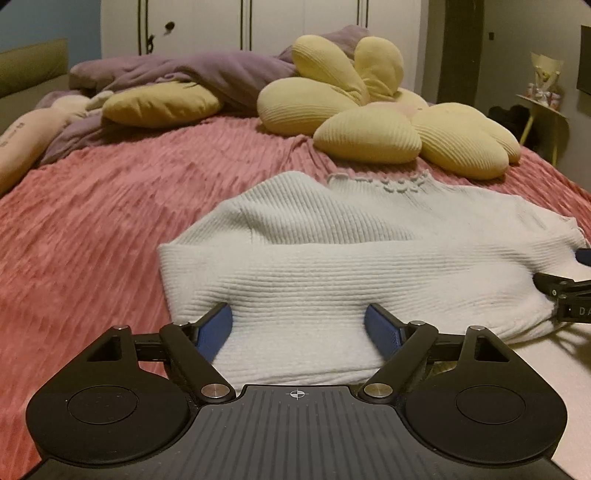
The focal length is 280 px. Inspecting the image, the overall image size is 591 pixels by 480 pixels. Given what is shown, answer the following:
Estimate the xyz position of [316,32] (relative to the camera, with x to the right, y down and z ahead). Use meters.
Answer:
(0.137, -1.461, 1.496)

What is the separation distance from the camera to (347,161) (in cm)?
33.9

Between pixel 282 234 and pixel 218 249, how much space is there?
0.046 m

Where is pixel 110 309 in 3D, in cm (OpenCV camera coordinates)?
(-13.3, 4.6, 16.0)

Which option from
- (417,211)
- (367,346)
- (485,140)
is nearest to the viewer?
(367,346)

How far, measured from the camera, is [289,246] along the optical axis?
0.177 meters

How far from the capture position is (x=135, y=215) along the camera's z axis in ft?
0.802

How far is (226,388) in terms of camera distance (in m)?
0.062

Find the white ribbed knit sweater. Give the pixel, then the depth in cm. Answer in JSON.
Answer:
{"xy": [332, 259], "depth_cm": 16.8}

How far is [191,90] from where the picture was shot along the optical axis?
511mm

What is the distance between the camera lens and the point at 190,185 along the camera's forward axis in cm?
29.8

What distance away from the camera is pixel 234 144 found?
1.364ft

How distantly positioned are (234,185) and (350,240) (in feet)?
0.518

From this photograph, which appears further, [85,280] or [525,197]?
[525,197]

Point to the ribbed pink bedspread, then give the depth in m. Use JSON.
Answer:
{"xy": [110, 206], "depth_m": 0.257}

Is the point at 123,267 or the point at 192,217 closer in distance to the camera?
the point at 123,267

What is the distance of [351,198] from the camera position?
0.813 feet

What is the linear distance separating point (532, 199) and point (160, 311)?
1.482ft

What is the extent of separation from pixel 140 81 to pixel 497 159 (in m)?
0.883
